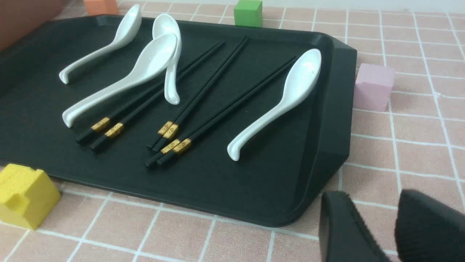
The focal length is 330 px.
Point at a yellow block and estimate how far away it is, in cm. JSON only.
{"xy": [23, 194], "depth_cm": 24.6}
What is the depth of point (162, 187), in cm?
28.4
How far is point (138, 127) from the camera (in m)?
0.338
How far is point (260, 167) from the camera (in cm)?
29.3
